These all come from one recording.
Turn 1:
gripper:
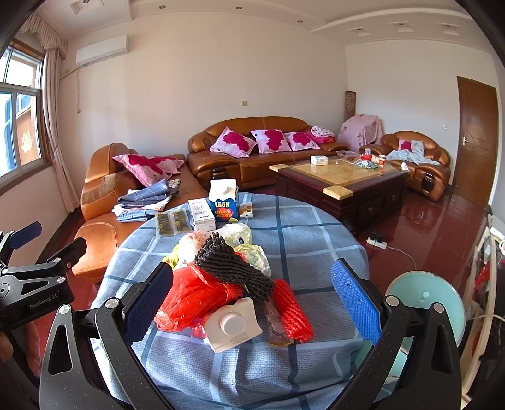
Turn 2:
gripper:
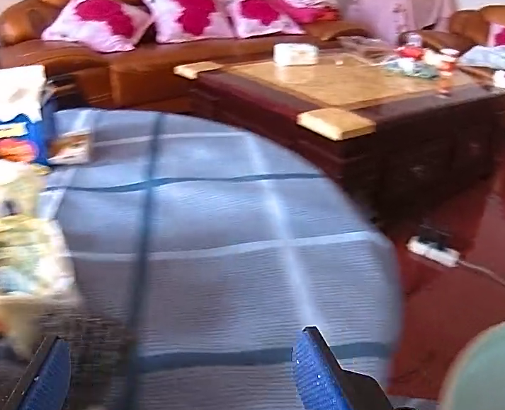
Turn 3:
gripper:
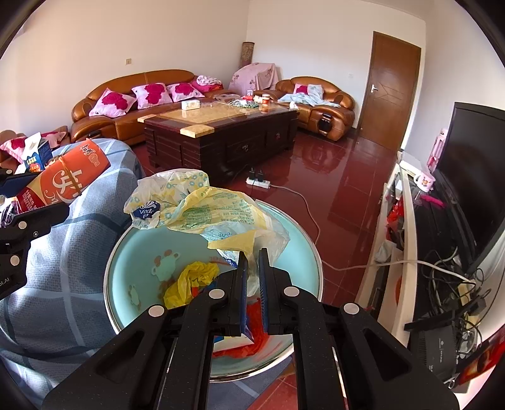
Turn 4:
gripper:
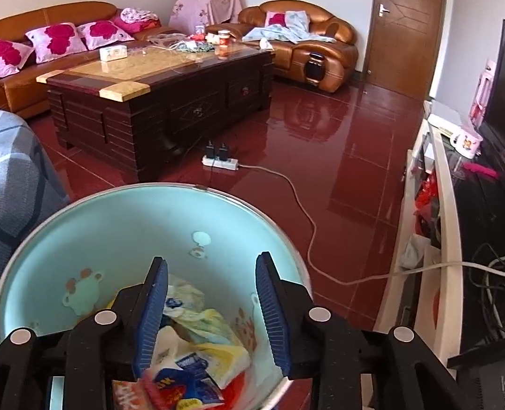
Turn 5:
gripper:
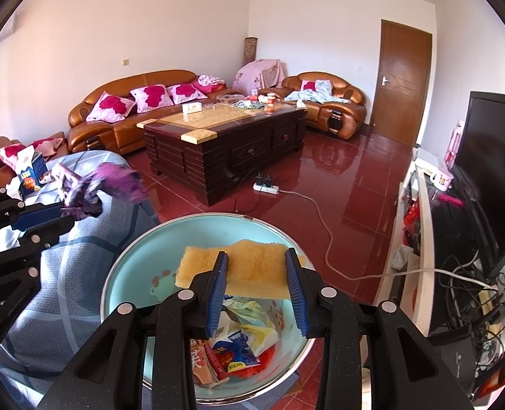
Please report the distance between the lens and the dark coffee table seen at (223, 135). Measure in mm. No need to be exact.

about 1094 millimeters

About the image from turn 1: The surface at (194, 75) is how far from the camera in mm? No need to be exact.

about 2291 millimeters

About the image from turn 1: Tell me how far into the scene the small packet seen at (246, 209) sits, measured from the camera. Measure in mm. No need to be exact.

about 541 millimeters

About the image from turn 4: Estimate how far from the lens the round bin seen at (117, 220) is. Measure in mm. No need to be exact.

about 250 millimeters

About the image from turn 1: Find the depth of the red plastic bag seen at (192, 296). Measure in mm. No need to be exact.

about 203 millimeters

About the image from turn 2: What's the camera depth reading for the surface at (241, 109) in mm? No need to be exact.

about 1308 millimeters

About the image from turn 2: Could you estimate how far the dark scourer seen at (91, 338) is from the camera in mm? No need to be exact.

about 182 millimeters

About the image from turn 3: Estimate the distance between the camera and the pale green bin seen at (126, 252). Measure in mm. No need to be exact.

about 185 millimeters

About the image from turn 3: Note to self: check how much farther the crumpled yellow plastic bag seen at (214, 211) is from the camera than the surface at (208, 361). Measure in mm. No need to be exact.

about 87 millimeters

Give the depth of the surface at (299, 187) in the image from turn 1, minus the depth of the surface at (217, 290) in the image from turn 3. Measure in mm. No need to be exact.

1294 millimeters

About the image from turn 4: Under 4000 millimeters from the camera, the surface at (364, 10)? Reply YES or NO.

YES

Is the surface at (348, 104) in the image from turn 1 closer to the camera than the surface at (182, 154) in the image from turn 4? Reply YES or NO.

NO

